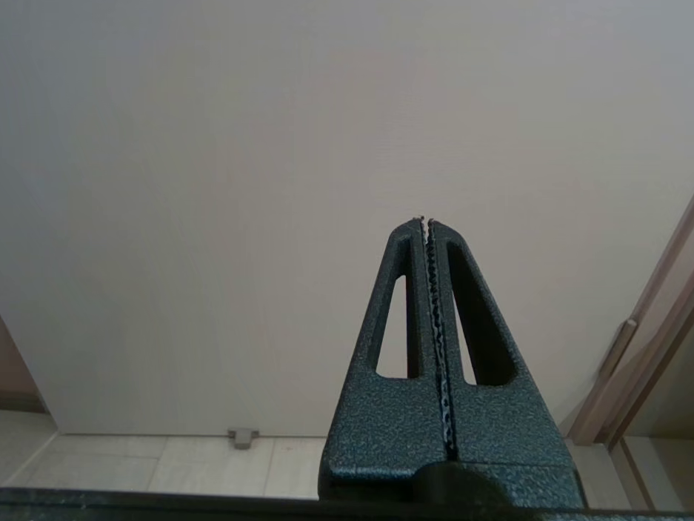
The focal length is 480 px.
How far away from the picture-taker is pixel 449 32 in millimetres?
467

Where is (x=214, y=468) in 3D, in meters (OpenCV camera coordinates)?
(-0.233, 0.362, 0.835)

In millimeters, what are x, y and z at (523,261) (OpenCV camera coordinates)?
(236, 2, 628)

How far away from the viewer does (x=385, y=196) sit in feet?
1.89

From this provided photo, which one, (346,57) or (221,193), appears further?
(221,193)

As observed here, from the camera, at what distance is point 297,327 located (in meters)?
0.71

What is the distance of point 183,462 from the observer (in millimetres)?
842

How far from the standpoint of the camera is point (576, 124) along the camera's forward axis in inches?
20.30

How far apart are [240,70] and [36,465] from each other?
0.78 meters

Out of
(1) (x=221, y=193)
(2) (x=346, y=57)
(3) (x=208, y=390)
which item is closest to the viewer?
(2) (x=346, y=57)

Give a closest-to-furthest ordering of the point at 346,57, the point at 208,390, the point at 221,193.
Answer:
the point at 346,57
the point at 221,193
the point at 208,390

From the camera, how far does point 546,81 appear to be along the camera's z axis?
489mm

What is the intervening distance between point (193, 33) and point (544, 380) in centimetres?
70.5

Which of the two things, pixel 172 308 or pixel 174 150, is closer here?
pixel 174 150

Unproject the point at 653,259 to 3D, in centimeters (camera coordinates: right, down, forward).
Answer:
(41.8, -0.2, 62.0)

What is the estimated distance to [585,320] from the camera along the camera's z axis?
690 mm

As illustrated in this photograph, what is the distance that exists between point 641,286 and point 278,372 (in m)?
0.56

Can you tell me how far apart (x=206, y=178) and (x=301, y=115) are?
14.0 cm

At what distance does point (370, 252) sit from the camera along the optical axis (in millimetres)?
625

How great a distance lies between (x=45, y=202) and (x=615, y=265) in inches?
29.20

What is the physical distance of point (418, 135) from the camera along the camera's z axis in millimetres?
530

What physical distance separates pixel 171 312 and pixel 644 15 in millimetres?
680
